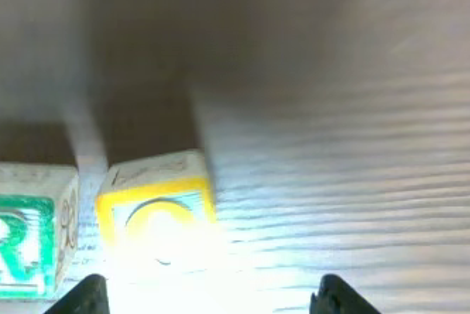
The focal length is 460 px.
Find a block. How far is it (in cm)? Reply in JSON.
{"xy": [4, 229], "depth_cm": 11.3}
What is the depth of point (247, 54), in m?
0.140
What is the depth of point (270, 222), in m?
0.151
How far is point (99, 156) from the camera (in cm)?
14.2
